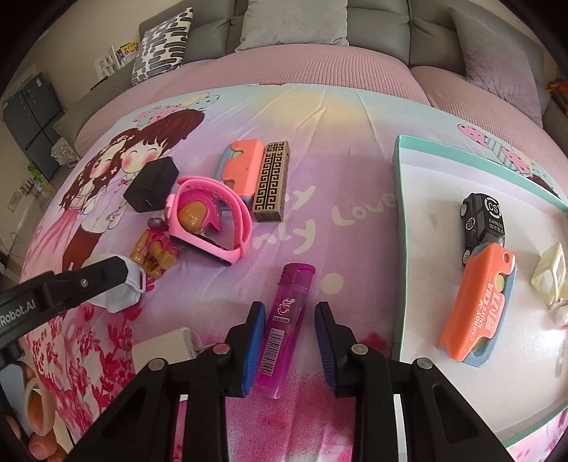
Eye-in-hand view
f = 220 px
[request] If an object sitting exactly at the photo's centre swapped places with the teal-rimmed white tray near (x=419, y=270), which way would the teal-rimmed white tray near (x=419, y=270) move, right or left?
[reply] left
[request] For the quickest grab of the teal-rimmed white tray near (x=419, y=270), should the gripper parked at the right or left edge of the picture be used?
[reply] right
[request] On which side should I place a label so it stays clear of the white plug near (x=164, y=350), right or left?
[reply] right
